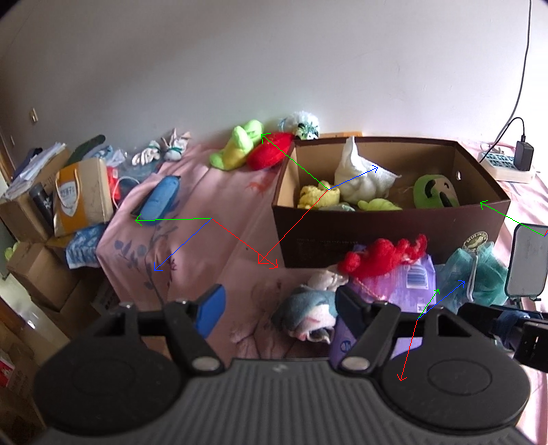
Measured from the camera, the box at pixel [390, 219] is twenty-six centimetres away.
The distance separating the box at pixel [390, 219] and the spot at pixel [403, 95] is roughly fifty-three centimetres.
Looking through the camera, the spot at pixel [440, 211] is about twenty-four centimetres away.
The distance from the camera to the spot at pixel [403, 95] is fifty-eight centimetres.
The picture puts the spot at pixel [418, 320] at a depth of nine centimetres.
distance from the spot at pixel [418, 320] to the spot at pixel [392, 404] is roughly five centimetres
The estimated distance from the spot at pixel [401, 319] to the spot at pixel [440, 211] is twenty-one centimetres.
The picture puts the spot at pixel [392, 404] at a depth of four centimetres.
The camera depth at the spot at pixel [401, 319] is nine centimetres.
